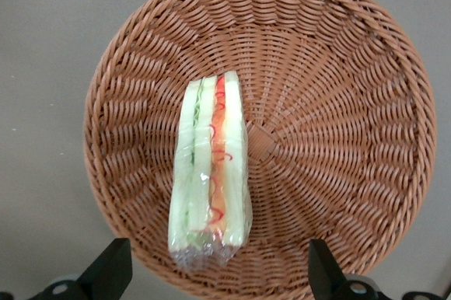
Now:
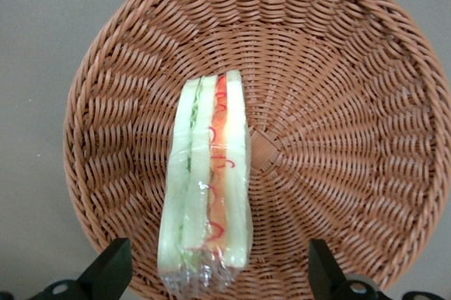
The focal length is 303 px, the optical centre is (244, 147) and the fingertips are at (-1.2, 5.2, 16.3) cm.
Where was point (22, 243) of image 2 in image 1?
[51, 231]
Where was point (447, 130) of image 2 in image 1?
[428, 119]
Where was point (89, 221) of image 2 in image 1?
[109, 211]
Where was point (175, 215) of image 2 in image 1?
[181, 203]
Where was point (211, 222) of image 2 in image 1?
[212, 208]
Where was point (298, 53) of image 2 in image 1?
[290, 51]
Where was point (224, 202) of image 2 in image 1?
[223, 190]
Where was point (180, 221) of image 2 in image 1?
[185, 207]
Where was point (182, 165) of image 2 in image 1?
[186, 159]
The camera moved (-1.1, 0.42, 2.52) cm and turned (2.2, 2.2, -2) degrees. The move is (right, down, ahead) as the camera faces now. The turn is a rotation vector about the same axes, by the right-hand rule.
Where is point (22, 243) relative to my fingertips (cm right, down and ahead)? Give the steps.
Same point in image 1: (51, 231)
Lens distortion: small
With the camera's turn undone = (51, 231) rotated by (-2.2, -2.2, 2) degrees = (29, 239)
Parallax in x = 29 - 22 = 7 px, too small to triangulate
Depth: about 28.4 cm
Right of the camera: about -21.0 cm
Down from the camera: about 9.2 cm
From the fingertips = (right, down, depth) - fingertips = (-21.0, 9.2, 28.4) - (-1.2, 5.2, 16.3) = (-19.8, 4.0, 12.1) cm
Between the fingers? no
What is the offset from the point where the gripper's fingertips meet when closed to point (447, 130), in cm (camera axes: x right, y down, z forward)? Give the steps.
Same point in image 1: (428, 119)
Lens distortion: small
With the camera's turn undone = (428, 119) rotated by (-2.2, -2.2, 2) degrees = (413, 137)
Parallax in x = 413 - 447 = -34 px
Pixels from centre = 413 - 244 = 169 px
Depth = (focal length * move right - pixels from centre * move ahead) / parallax = (303 * (-1.1) - 169 * 2.52) / (-34) = (-333.3 - 425.88) / (-34) = -759.18 / (-34) = 22.3 cm
Right of the camera: about 15.1 cm
Down from the camera: about -1.3 cm
From the fingertips = (right, down, depth) - fingertips = (15.1, -1.3, 22.3) - (-1.2, 5.2, 16.3) = (16.3, -6.5, 6.0) cm
Between the fingers? no
